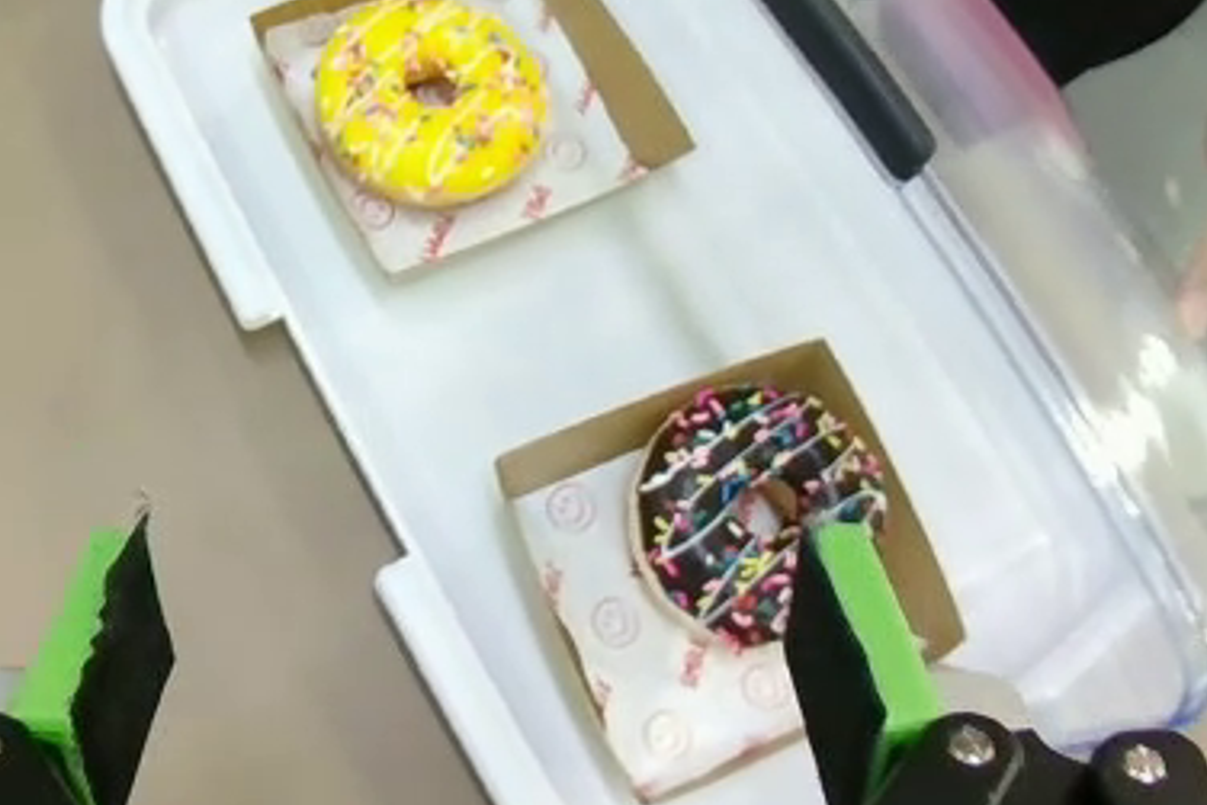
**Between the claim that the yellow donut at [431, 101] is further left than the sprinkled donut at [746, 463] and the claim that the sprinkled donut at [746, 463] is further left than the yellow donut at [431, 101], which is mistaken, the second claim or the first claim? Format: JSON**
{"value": "the second claim"}

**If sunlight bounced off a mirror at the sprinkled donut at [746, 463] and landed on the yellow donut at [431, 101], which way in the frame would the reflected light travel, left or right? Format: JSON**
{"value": "left"}

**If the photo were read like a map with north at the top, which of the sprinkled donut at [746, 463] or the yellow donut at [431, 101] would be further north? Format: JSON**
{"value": "the yellow donut"}

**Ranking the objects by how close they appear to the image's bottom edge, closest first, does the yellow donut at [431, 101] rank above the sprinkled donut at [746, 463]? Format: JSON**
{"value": "no"}

